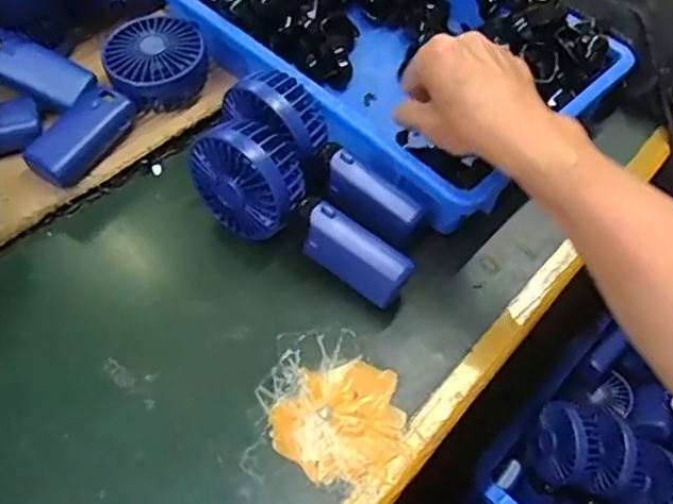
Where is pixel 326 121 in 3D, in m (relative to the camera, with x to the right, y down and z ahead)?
(-0.008, -0.102, 0.487)

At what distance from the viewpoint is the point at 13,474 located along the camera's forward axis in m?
0.375

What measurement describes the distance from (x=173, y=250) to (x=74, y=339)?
99 millimetres

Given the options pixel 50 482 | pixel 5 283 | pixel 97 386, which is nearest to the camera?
pixel 50 482

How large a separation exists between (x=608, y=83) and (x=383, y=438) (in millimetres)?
345

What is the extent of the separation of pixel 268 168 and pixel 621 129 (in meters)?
0.334

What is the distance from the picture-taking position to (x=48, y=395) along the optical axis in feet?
1.343

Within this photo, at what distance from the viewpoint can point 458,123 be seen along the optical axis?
404 mm

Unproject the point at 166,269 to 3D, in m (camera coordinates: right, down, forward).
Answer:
(-0.130, 0.013, 0.473)

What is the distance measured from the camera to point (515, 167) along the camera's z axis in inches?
15.33

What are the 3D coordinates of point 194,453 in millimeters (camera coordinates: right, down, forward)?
(-89, 127, 388)

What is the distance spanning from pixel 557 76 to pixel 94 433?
448mm

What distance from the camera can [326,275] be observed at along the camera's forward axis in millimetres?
466

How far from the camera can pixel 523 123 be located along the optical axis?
1.260 ft

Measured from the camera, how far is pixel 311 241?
1.455 ft

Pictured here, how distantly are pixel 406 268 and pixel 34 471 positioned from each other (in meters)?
0.271

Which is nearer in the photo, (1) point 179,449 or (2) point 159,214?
(1) point 179,449

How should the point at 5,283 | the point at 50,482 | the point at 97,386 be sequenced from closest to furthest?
the point at 50,482 < the point at 97,386 < the point at 5,283

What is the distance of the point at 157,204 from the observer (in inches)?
20.03

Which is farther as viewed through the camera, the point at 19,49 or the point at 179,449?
the point at 19,49

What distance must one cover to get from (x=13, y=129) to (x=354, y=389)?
0.344m

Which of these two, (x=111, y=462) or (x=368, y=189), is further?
(x=368, y=189)

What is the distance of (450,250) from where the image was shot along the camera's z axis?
1.603 feet
